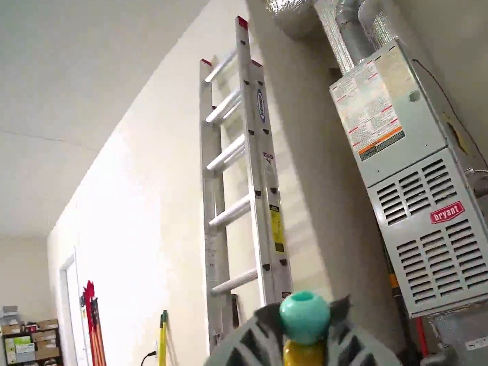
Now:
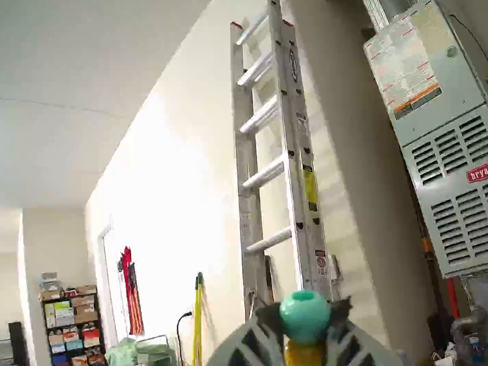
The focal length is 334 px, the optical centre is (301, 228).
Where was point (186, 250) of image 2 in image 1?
[150, 288]
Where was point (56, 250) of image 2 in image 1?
[17, 282]
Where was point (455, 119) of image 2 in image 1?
[418, 162]
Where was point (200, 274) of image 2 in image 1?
[165, 312]
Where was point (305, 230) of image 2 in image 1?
[271, 271]
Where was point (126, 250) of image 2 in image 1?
[89, 284]
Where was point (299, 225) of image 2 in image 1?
[266, 266]
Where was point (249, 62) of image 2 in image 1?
[218, 99]
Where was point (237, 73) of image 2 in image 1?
[205, 110]
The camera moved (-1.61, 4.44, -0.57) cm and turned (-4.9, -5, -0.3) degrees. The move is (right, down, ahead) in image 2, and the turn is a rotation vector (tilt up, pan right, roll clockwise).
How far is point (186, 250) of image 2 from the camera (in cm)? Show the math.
In image 1: (150, 288)
Lens distortion: small
With the camera's turn undone = (150, 288) rotated by (4.9, 5, 0.3) degrees = (185, 257)
Shift in y = 257 − 250 = 7 px, too small to triangulate
Estimated depth ≈ 239.6 cm
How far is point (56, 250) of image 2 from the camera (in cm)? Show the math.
In image 1: (17, 282)
Lens distortion: too large to triangulate
Estimated depth ≈ 419.0 cm
